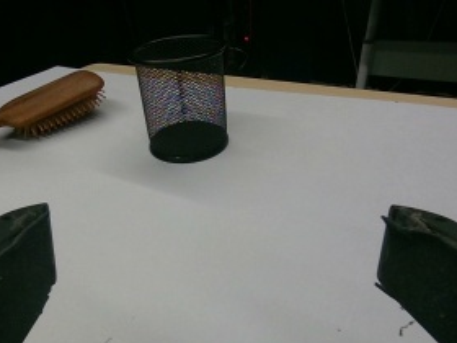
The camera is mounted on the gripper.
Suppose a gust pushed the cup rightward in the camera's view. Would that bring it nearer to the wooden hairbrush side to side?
No.
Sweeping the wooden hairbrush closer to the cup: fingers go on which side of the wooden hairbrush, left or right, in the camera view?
Left.
